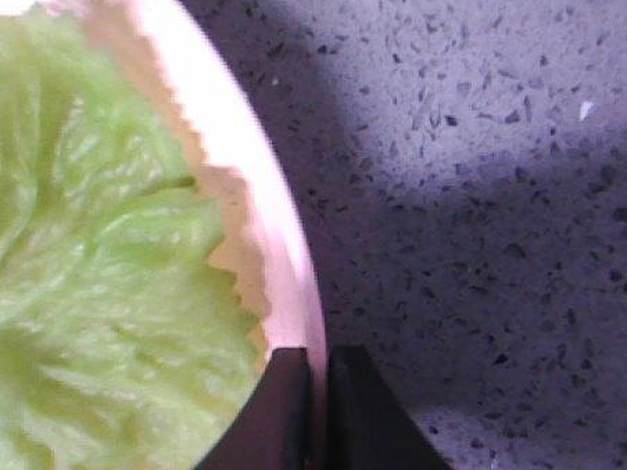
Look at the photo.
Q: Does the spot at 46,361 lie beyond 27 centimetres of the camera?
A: no
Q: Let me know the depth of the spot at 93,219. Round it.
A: 12 centimetres
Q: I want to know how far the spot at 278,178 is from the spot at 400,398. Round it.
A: 5 centimetres
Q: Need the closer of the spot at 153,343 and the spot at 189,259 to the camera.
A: the spot at 189,259
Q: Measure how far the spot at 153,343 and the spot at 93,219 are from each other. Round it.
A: 3 centimetres
